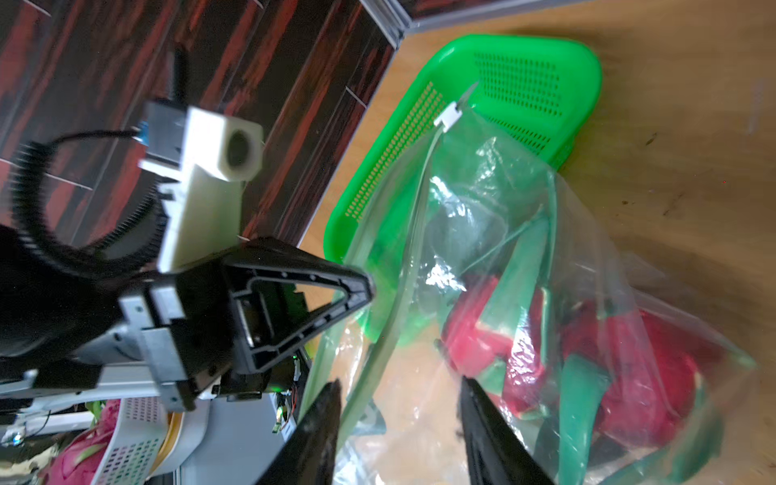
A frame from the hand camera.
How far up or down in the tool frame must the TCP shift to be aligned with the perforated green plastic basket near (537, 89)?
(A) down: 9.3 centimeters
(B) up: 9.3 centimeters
B
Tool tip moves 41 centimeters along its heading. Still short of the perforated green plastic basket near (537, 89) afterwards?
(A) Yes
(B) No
B
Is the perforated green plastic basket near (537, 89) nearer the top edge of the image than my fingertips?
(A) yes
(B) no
A
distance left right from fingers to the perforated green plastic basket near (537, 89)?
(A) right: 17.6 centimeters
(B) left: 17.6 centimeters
A
